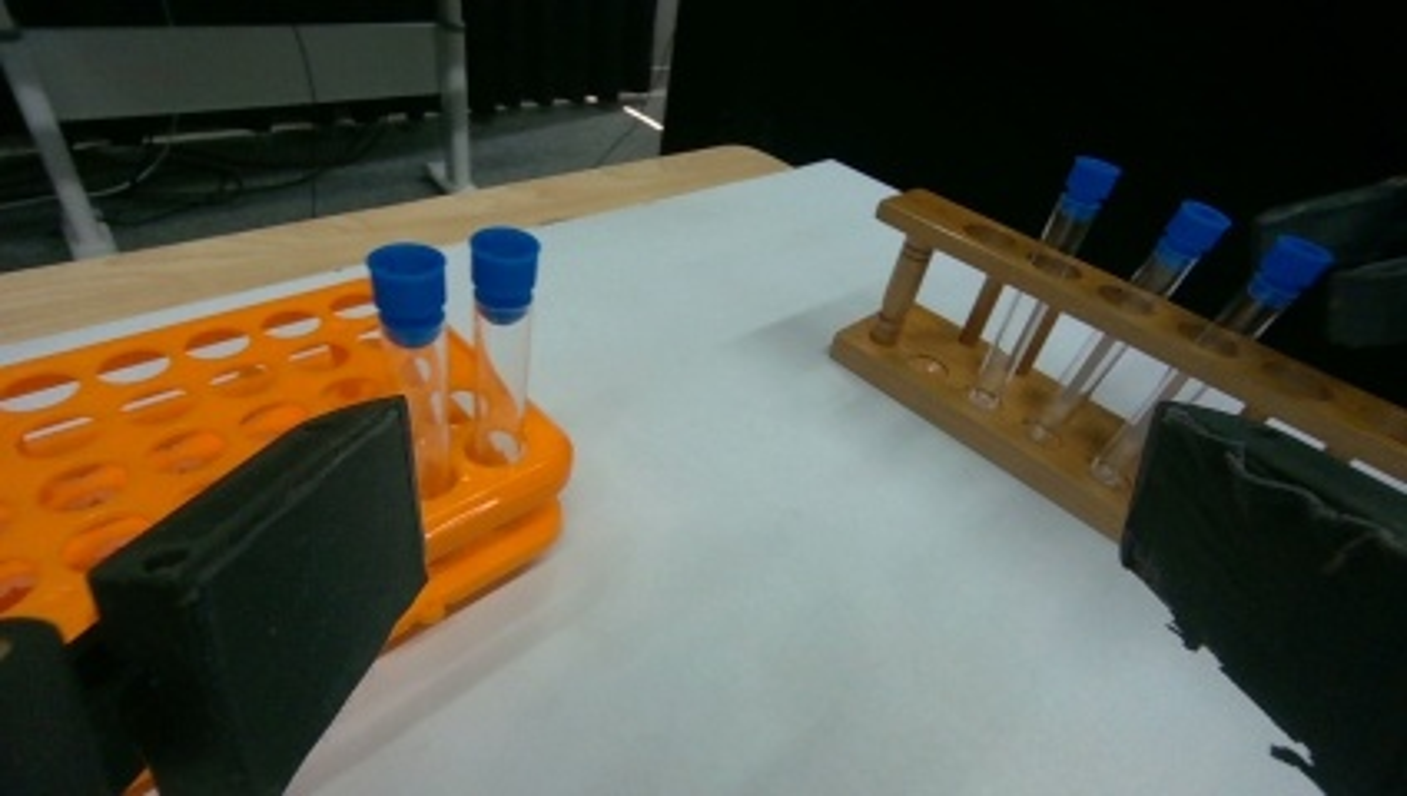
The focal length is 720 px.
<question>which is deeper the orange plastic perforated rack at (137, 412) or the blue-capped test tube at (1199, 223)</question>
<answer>The blue-capped test tube</answer>
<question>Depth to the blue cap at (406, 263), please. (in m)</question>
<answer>0.155 metres</answer>
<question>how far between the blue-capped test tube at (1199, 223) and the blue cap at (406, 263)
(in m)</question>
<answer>0.248 metres</answer>
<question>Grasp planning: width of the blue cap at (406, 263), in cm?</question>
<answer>1.4 centimetres</answer>
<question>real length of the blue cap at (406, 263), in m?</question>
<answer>0.023 metres</answer>
